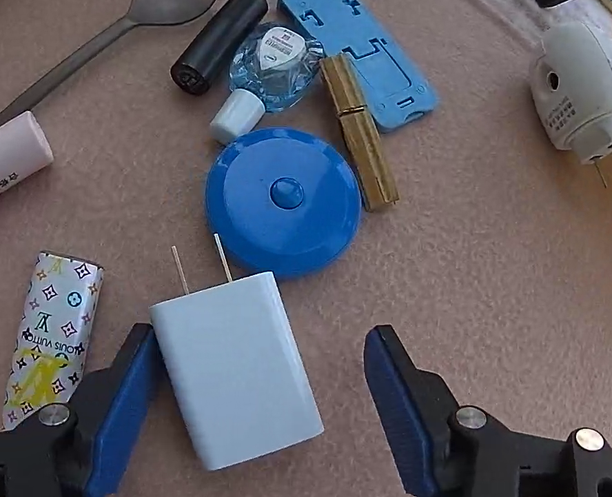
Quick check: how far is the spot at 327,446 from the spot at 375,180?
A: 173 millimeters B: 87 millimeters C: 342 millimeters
B
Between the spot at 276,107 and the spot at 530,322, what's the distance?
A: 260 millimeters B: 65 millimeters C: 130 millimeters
C
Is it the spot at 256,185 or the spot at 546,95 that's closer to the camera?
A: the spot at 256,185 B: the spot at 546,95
A
